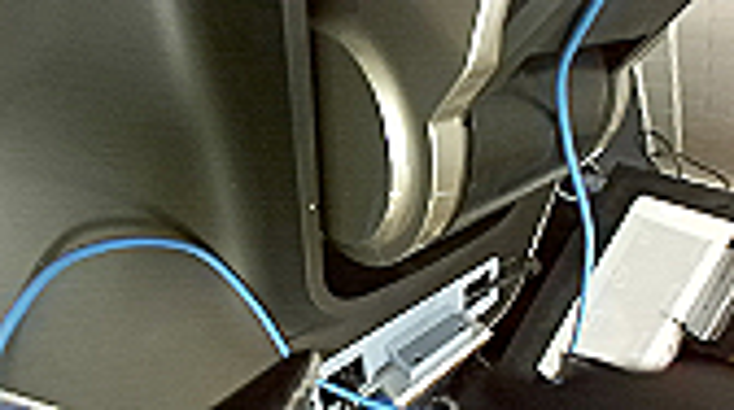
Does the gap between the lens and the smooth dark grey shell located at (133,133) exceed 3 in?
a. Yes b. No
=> a.
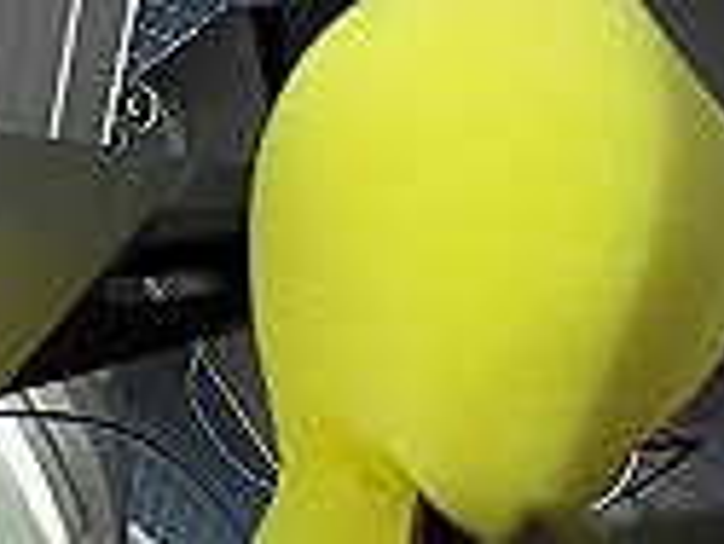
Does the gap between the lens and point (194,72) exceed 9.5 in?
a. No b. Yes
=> b.
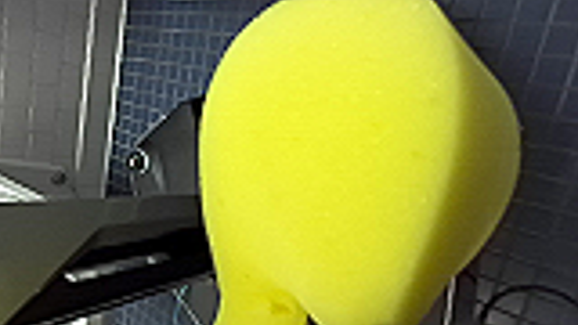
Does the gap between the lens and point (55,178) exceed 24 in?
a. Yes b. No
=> a.
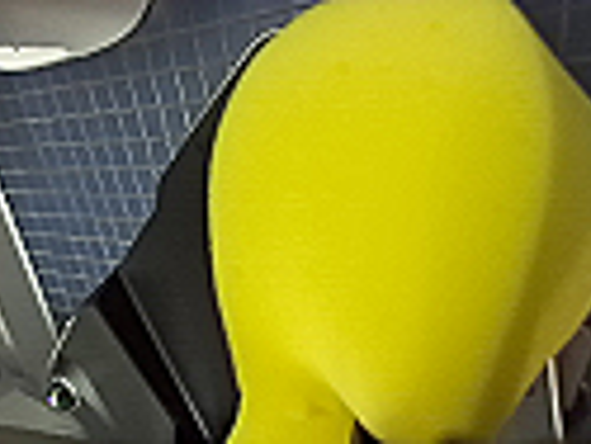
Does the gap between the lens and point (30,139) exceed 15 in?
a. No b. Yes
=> b.
